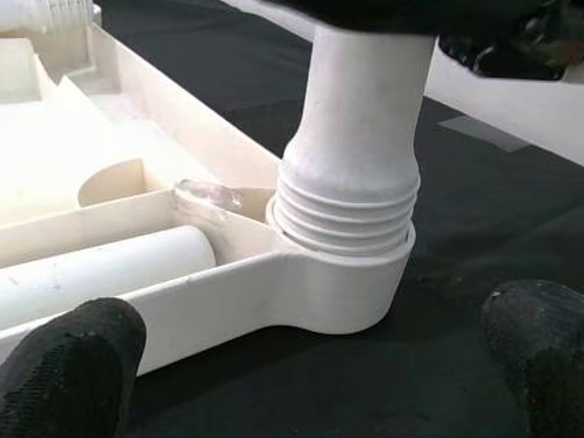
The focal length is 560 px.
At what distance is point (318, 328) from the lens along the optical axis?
8.00 inches

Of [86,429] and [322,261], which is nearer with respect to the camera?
[86,429]

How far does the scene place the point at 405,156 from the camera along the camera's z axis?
0.586 feet

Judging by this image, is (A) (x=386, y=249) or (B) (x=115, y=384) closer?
(B) (x=115, y=384)

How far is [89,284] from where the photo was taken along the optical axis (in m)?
0.167

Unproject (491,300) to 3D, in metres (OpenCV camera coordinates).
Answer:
(0.035, 0.014, 0.097)

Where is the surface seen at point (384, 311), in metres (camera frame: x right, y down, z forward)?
(0.035, 0.035, 0.209)

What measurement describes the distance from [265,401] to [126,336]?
3.77 inches

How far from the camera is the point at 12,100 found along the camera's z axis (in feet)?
1.094

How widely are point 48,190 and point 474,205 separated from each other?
0.710 ft

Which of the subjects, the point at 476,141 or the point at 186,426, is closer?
the point at 186,426

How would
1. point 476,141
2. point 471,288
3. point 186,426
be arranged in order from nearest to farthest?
point 186,426, point 471,288, point 476,141

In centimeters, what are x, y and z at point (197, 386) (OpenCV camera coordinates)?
(-3.1, 5.4, 17.6)

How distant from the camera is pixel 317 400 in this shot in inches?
6.95

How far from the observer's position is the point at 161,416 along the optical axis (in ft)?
0.540

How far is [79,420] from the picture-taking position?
0.070m

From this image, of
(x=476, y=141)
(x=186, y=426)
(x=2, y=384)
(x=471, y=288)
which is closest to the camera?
(x=2, y=384)

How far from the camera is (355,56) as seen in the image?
15.6cm

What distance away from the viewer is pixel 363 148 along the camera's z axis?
17.3cm

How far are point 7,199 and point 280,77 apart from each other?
30.9 cm

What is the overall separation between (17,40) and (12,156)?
10.9cm

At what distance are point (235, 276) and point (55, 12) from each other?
0.877 feet

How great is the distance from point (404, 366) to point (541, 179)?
0.208 meters
